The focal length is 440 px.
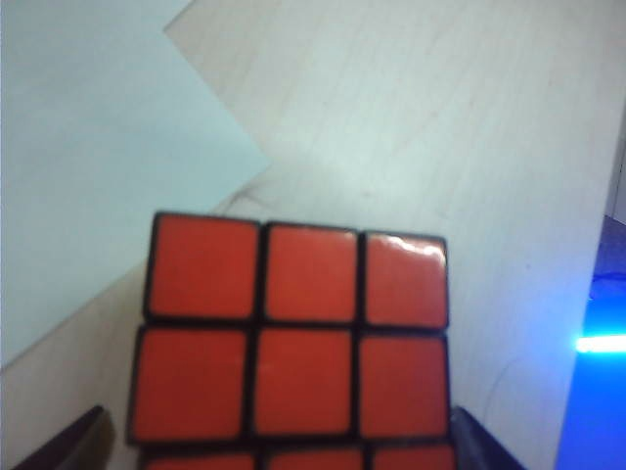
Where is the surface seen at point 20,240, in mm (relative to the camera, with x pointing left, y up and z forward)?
(81, -1, 120)

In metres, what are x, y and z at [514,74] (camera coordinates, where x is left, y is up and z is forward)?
(-0.079, 0.066, 0.182)

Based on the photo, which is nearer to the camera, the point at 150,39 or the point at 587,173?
the point at 150,39

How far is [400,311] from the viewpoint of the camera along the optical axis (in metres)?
0.092

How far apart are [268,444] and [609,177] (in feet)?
0.587

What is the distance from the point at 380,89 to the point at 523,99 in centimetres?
6.4

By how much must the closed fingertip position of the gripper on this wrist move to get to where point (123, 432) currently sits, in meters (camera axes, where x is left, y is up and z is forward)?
(0.043, -0.014, 0.024)

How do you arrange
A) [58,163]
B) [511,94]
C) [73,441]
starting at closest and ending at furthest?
1. [73,441]
2. [58,163]
3. [511,94]

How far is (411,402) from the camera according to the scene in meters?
0.090

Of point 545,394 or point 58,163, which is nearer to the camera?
point 58,163

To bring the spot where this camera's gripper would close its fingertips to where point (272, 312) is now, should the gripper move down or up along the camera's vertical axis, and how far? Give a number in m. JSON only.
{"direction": "up", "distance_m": 0.023}

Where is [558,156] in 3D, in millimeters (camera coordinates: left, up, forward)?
(-96, 32, 181)

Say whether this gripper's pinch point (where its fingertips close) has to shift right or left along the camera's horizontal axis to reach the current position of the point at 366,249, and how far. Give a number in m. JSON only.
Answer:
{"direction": "right", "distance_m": 0.019}

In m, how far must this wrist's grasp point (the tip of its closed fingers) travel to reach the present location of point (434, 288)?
0.043

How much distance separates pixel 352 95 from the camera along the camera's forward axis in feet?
0.519

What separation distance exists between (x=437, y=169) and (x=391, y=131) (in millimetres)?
22

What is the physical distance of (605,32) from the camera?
7.99 inches

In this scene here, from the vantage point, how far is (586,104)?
7.51 inches

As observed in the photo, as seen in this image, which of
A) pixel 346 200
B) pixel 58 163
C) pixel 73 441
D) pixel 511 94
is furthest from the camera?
pixel 511 94

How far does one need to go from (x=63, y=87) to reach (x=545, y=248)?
0.566 feet

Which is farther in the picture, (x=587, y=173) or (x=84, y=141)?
(x=587, y=173)

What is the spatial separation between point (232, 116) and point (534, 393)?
0.463 feet

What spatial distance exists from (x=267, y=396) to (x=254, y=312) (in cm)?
1.5

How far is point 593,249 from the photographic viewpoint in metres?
0.177

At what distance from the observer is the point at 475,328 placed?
6.14 inches

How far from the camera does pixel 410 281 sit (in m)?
0.094

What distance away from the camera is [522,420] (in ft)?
0.507
